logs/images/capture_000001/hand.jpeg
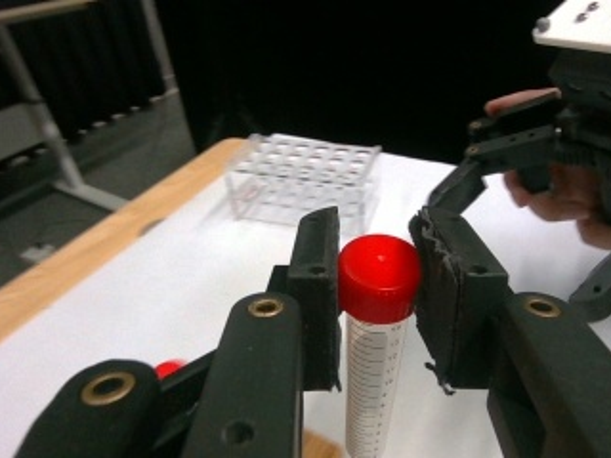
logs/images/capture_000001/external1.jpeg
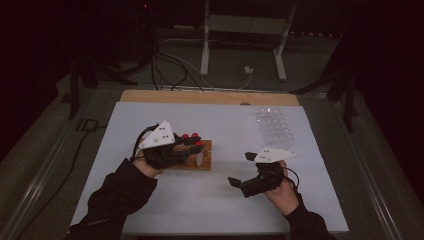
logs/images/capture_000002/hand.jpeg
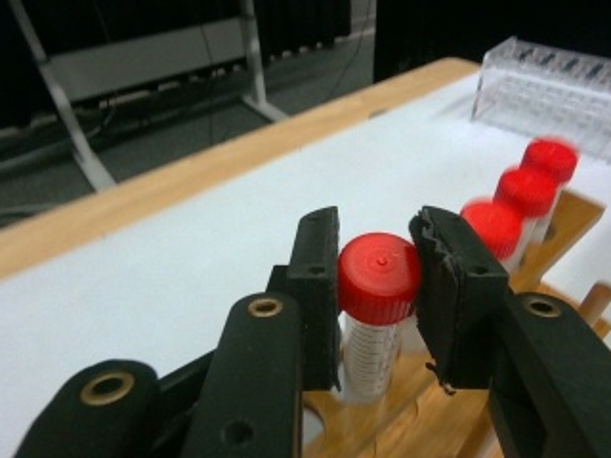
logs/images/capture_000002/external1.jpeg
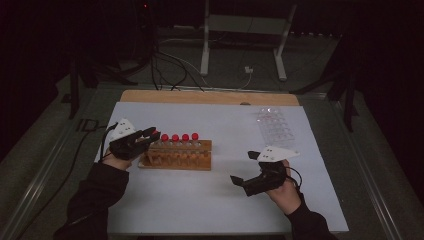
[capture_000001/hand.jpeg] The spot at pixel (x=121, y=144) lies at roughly 2.17 meters from the camera.
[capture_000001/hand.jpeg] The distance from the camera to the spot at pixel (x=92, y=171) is 1.97 meters.
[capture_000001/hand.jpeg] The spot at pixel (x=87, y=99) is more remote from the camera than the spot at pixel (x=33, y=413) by 1.90 meters.
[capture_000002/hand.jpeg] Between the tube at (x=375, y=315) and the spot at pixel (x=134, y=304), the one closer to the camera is the tube at (x=375, y=315).
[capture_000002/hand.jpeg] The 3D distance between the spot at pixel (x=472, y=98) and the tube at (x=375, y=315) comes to 0.50 meters.
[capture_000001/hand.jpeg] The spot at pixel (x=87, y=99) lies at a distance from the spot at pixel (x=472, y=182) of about 2.40 meters.
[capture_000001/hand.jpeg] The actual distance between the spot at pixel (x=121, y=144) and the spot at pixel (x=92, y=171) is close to 0.26 meters.
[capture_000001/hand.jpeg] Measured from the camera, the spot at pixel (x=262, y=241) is 0.46 meters away.
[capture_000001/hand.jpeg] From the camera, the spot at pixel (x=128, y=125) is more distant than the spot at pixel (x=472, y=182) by 2.12 meters.
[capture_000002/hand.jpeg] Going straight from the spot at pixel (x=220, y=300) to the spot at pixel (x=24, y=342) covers 0.12 meters.
